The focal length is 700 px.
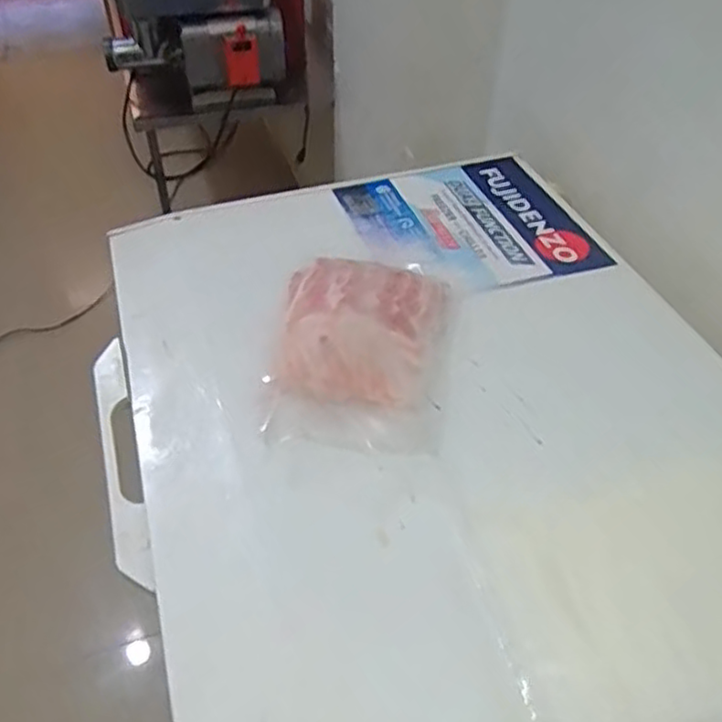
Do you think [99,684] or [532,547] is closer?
[532,547]

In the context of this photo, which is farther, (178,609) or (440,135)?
(440,135)

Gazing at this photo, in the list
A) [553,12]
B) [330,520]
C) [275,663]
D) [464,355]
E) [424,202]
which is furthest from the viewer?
[553,12]

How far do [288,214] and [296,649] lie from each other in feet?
1.965

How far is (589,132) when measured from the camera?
50.20 inches

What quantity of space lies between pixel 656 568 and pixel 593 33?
97.0cm

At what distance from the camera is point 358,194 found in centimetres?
102.4

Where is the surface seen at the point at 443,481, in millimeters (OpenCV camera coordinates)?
(80, 116, 678)

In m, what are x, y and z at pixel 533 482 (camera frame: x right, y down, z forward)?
(0.165, 0.116, 0.670)

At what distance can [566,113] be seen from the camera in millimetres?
1271

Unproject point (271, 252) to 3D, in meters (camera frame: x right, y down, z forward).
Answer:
(-0.116, -0.140, 0.907)

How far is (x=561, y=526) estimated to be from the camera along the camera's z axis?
0.630 meters

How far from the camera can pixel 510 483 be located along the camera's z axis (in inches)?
26.29

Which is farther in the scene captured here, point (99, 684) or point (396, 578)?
point (99, 684)

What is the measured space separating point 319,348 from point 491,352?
200 mm

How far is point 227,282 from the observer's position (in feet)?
2.872

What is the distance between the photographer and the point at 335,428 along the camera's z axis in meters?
0.719

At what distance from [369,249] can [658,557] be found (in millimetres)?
515

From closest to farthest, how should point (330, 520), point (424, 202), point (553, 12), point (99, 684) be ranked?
point (330, 520), point (424, 202), point (553, 12), point (99, 684)

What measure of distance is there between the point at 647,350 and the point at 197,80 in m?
1.318

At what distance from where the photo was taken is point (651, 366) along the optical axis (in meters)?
0.778

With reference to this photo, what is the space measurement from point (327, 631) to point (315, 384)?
254mm

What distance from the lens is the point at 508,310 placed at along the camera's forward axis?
845mm
